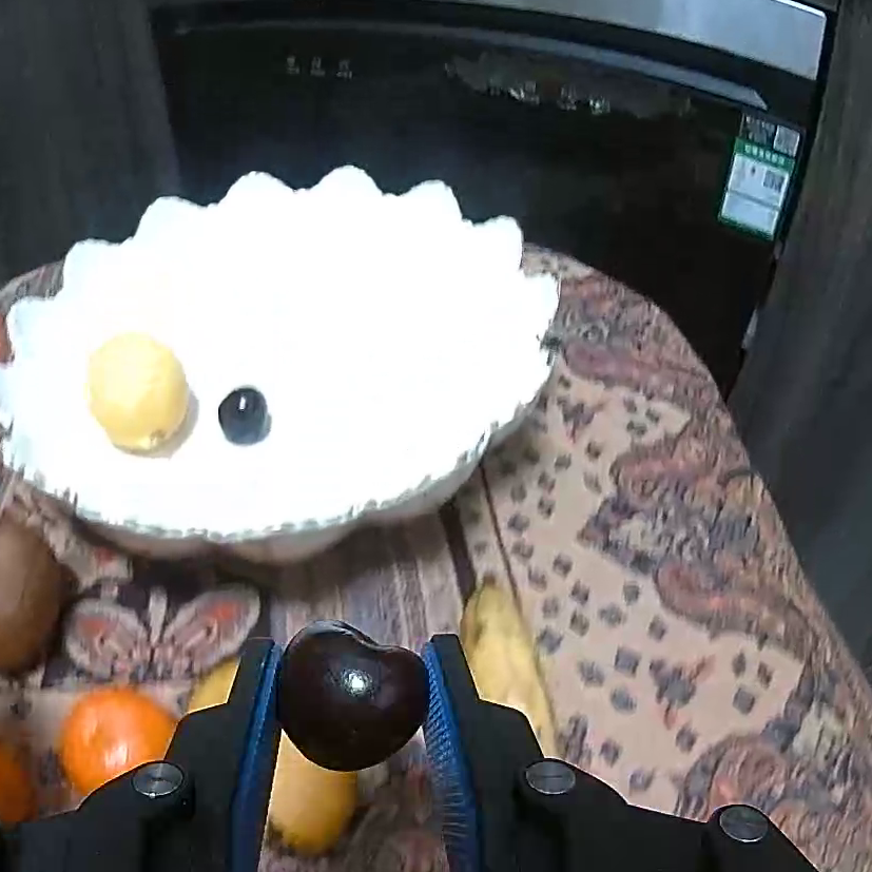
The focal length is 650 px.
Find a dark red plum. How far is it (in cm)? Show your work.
Position in the image: (352, 693)
Edge pixels: (279, 674), (418, 731)
Size in the image = sqrt((418 - 279)^2 + (731 - 674)^2) = 150 px
True size ≈ 2.6 cm
Distance = focal length * true size / size in the image = 650 * 2.6 / 150 = 11.3 cm
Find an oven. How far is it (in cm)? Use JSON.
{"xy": [489, 108], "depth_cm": 43.0}
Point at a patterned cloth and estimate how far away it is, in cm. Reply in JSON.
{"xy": [658, 519], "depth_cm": 28.0}
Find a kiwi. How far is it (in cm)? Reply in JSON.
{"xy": [1, 595], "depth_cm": 23.0}
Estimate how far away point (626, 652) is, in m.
0.24
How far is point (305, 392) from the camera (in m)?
0.35
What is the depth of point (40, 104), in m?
0.51
